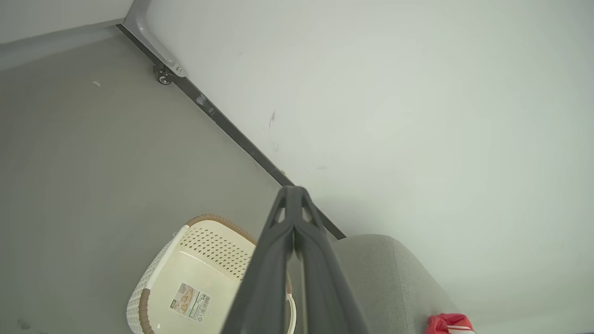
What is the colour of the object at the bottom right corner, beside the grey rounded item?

The object is red with some white.

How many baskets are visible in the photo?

One basket.

At what distance from the camera does the spot at pixel <385, 278> appear? In inches, please. Round it. Leave out the unit.

25

The spot at <537, 152> vs the basket at pixel <199, 273>: how much deeper into the scene is the first? In inches, please. Round it. Leave out the unit.

6

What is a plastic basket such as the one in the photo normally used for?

It is normally used for holding or carrying items such as laundry.

What's the range from the camera to the spot at <253, 63>? In inches, please. Round it. Leave out the unit.

29

From the basket at pixel <199, 273>, how far is the spot at pixel <385, 278>? In inches, please. Round it. Leave out the unit.

20

